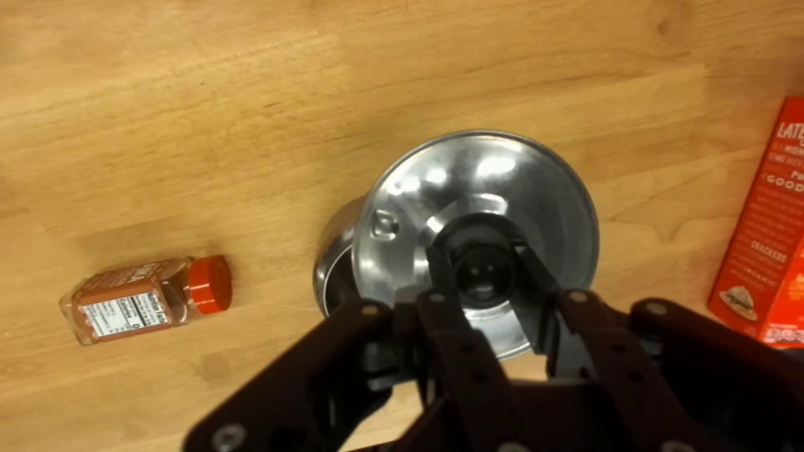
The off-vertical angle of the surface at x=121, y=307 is 88 degrees.
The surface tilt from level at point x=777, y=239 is 88 degrees.
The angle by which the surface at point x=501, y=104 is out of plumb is 90 degrees.
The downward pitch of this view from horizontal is 68 degrees.
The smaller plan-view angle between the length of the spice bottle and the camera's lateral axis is 10 degrees.
